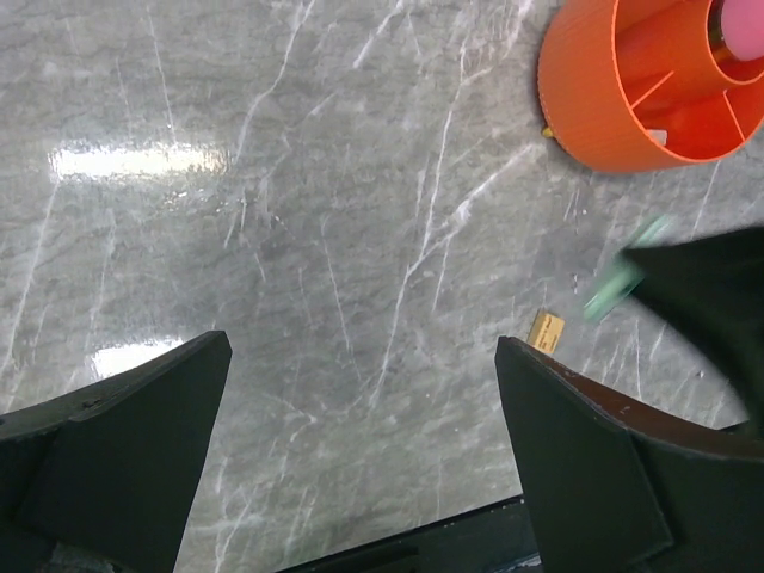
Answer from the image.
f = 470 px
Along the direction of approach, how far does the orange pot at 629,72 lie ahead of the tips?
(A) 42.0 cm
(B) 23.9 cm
B
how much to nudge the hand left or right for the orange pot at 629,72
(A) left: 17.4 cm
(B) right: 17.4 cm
B
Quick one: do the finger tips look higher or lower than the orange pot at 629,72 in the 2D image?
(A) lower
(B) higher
A
